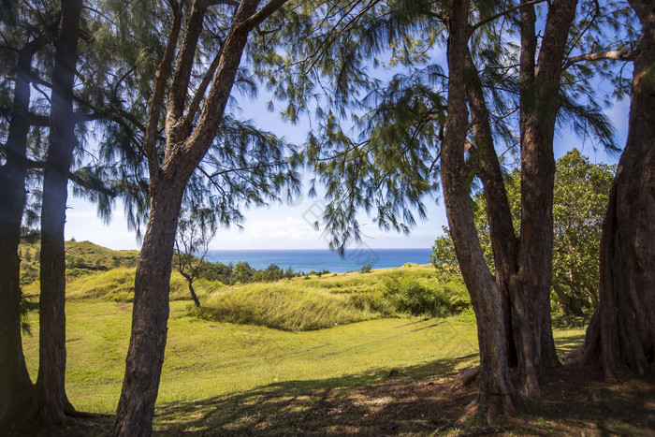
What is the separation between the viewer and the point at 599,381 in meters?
2.55

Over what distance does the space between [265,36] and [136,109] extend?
1907 millimetres

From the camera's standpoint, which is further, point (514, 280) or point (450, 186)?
point (514, 280)

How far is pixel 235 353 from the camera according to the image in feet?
21.4

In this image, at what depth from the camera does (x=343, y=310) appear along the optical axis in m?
9.45

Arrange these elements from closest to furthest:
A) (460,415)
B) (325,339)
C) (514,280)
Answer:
(460,415) → (514,280) → (325,339)

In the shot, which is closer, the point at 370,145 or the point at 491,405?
the point at 491,405

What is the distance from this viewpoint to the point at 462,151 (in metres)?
2.46

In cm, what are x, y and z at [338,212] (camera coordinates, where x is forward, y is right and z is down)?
(459, 15, -8)

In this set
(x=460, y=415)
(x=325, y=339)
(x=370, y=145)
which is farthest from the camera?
(x=325, y=339)

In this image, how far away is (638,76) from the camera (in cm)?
252

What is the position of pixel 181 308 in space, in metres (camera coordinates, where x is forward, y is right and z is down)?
(9.35, -4.01, 2.48)

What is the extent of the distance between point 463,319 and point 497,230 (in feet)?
19.2

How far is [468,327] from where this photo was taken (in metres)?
7.95

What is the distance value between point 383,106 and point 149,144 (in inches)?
89.0

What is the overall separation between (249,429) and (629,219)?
325 centimetres

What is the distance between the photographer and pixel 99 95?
4.12 meters

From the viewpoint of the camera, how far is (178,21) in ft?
9.61

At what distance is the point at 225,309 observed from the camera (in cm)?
866

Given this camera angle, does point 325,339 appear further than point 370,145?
Yes

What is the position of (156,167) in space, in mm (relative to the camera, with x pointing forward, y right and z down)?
(2438, -1227, -363)

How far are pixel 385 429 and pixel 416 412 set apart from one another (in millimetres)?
386

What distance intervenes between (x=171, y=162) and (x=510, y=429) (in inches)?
110
